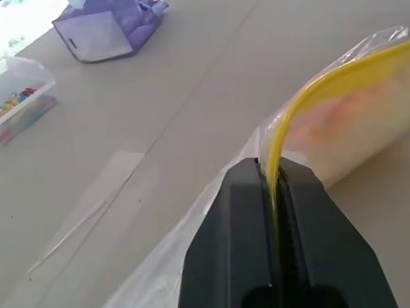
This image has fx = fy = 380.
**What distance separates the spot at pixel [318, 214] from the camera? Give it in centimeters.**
Around 6.9 cm

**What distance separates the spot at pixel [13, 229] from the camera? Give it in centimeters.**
Around 29.2 cm

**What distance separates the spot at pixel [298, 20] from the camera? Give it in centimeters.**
Around 37.6 cm

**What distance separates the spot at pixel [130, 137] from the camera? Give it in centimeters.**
Around 32.8 cm

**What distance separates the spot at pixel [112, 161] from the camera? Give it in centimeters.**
Around 31.1 cm

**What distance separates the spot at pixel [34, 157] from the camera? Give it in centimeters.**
Around 36.3 cm

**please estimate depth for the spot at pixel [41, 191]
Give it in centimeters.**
Around 31.6 cm

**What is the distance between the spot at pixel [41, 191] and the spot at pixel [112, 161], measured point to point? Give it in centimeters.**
Around 6.3 cm

